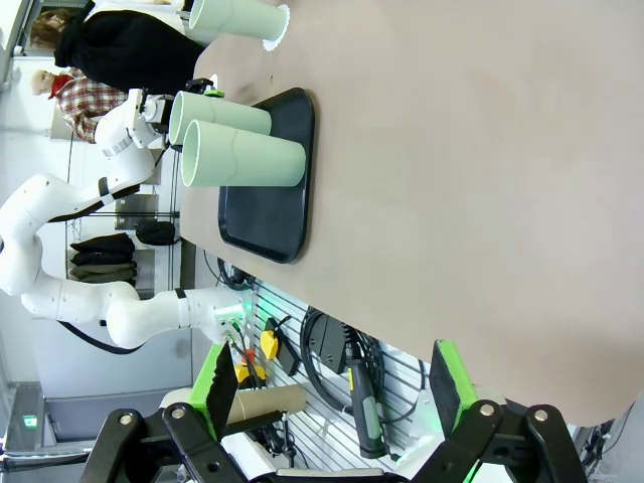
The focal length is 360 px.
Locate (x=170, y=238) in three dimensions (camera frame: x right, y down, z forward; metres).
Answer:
(-1.803, -0.141, 4.032)

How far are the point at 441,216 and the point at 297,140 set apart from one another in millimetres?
277

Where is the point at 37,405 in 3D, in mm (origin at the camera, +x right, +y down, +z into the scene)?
(-3755, 2021, 3394)

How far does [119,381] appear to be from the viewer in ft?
12.97

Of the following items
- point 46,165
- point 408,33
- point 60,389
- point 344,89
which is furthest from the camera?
point 60,389

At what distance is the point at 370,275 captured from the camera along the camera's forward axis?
0.41 m

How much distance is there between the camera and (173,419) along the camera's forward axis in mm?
93

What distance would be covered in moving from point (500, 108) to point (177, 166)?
4.31 m

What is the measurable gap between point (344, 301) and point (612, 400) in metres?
0.32

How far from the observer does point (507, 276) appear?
272mm

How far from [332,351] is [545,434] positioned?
0.62 meters

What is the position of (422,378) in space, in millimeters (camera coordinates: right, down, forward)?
(152, 198, 528)

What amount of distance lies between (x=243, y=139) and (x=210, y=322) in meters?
0.67

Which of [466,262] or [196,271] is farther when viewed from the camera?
[196,271]

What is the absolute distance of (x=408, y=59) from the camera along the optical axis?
13.64 inches

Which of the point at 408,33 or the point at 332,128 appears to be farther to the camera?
the point at 332,128

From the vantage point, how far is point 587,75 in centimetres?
20.1

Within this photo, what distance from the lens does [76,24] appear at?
1.26m

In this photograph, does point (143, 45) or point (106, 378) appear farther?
point (106, 378)

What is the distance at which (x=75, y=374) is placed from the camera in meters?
3.60

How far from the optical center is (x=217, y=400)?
0.12m

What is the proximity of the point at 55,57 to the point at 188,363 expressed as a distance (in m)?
4.05

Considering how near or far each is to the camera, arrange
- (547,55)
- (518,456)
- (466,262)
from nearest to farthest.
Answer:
(518,456) → (547,55) → (466,262)
